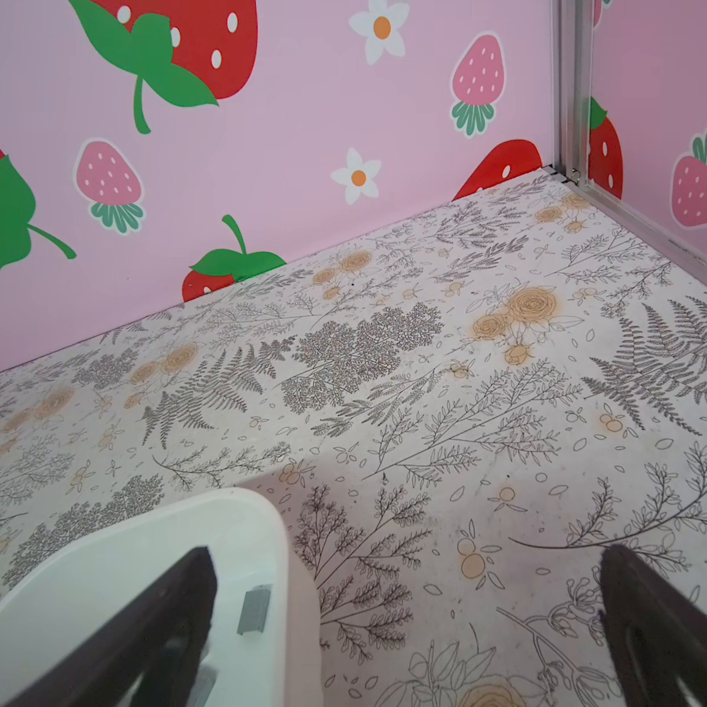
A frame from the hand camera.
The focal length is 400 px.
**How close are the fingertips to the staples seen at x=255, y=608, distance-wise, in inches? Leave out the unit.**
6.8

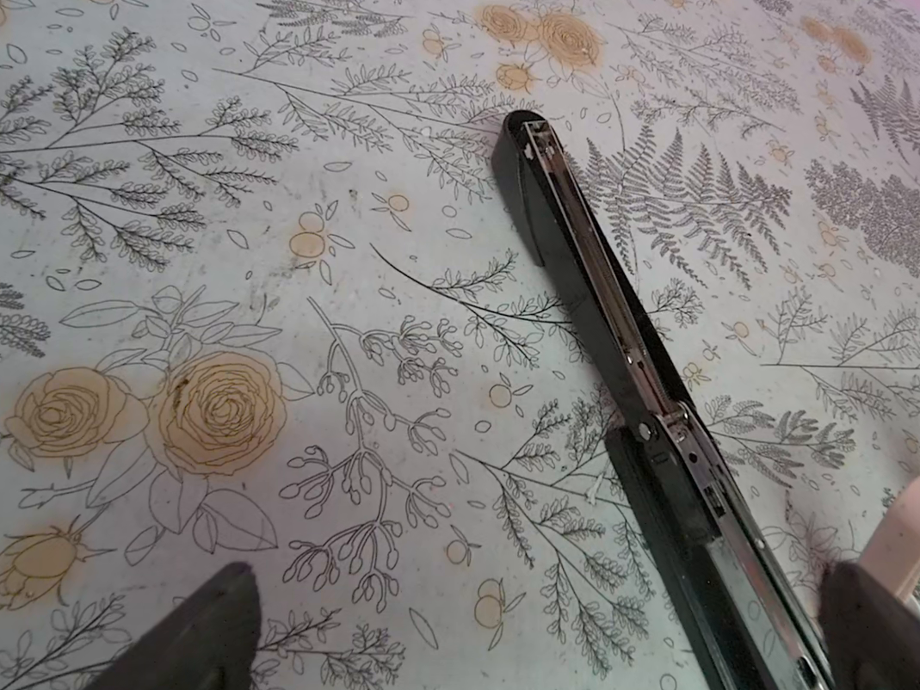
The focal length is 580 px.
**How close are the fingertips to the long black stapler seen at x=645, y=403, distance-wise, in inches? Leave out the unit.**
5.3

